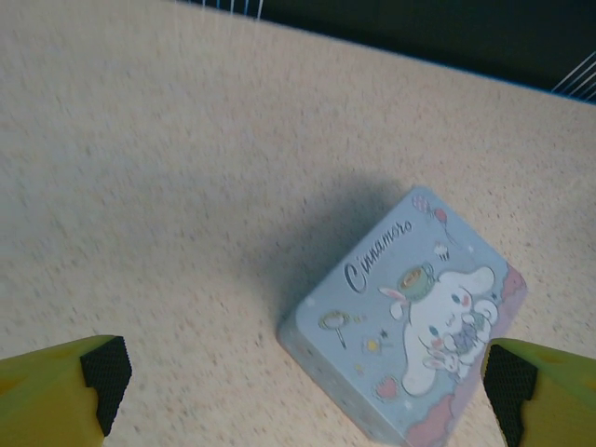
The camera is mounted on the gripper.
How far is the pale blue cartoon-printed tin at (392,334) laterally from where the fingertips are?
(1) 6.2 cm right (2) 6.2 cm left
1
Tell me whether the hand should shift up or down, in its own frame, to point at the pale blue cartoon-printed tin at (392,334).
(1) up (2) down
2
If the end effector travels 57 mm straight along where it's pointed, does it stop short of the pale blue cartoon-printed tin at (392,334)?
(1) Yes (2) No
1
